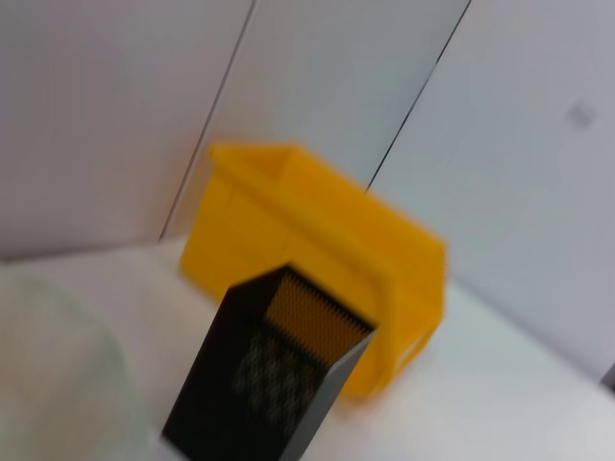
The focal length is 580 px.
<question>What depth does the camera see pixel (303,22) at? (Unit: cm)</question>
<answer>52 cm</answer>
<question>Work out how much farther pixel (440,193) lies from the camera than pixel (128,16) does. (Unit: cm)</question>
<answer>44 cm</answer>
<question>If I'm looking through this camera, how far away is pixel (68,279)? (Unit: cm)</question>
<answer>44 cm</answer>
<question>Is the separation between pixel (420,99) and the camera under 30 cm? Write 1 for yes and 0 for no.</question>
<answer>0</answer>
